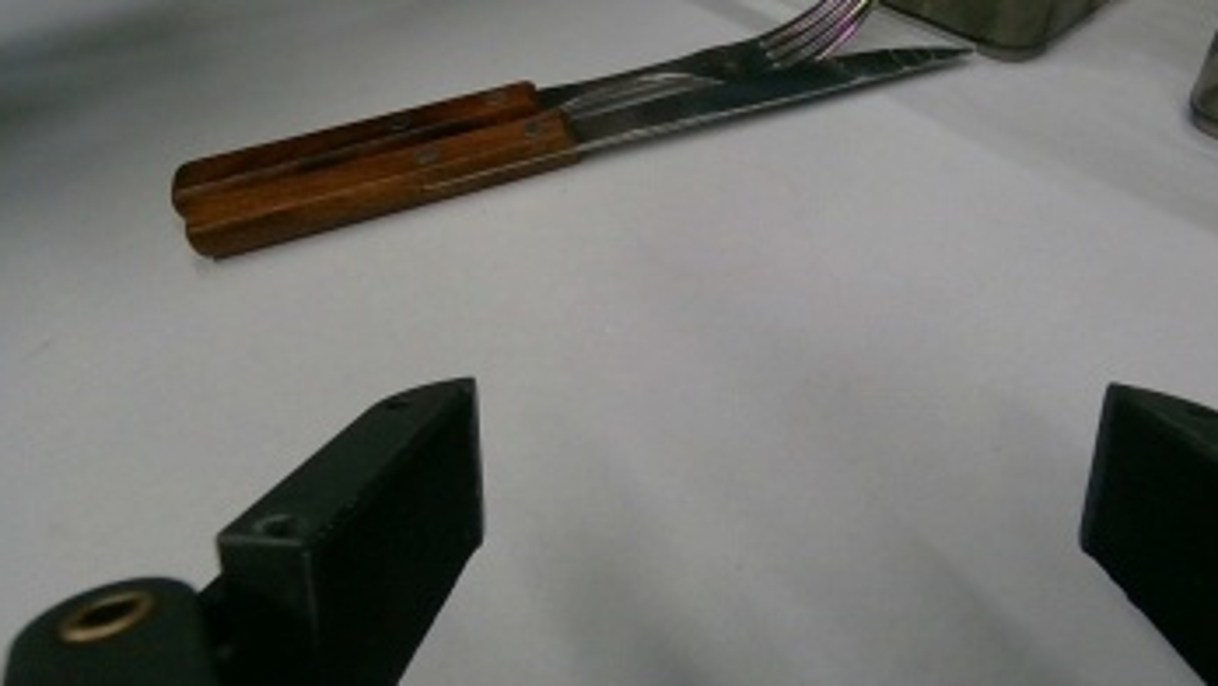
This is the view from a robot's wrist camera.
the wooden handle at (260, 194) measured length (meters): 0.097
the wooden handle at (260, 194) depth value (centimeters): 18.9
